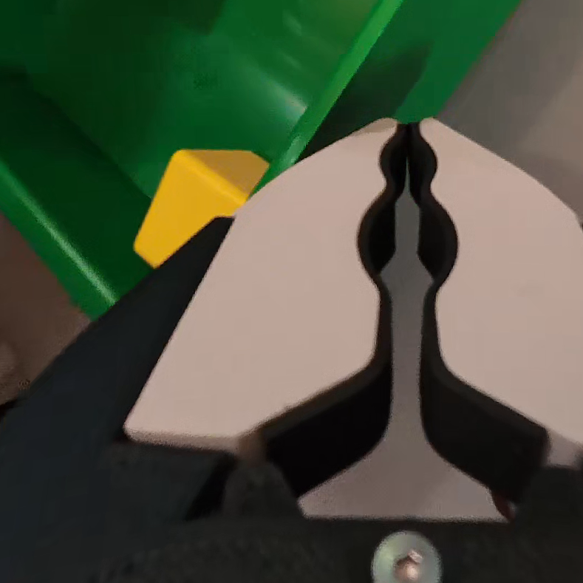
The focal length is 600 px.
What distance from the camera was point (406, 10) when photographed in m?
0.109

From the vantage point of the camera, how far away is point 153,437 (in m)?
0.074

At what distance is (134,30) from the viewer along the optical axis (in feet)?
0.848

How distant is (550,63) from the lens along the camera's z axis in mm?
173

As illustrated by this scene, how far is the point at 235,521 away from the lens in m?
0.062
